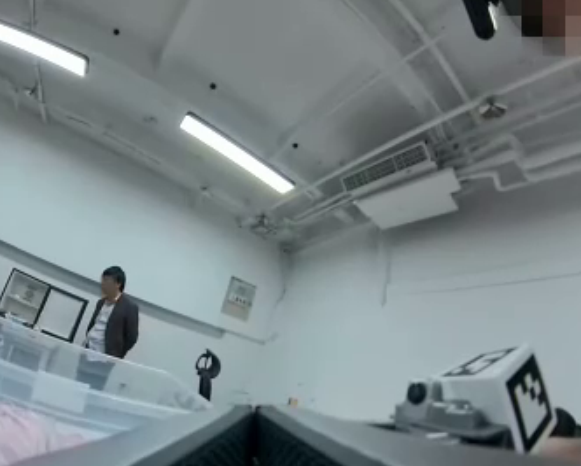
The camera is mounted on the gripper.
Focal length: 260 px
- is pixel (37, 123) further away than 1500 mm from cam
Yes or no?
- Yes.
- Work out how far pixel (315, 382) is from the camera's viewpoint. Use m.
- 2.668 m.
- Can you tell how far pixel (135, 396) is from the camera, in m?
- 0.604 m.
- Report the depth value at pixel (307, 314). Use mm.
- 3333 mm.
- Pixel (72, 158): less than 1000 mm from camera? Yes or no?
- No.
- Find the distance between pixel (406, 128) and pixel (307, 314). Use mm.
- 2405 mm.
